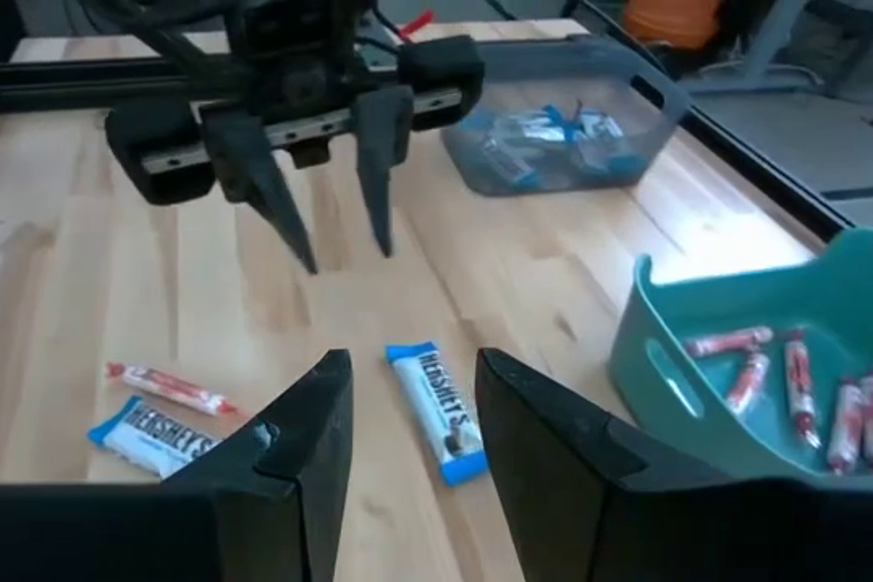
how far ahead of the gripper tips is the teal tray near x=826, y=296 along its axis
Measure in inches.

approximately 9.4 in

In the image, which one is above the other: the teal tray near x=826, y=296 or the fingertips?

the teal tray near x=826, y=296

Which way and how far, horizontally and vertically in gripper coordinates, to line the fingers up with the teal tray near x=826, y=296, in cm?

right 29.7 cm / down 7.7 cm

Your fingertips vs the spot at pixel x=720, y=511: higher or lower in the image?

higher

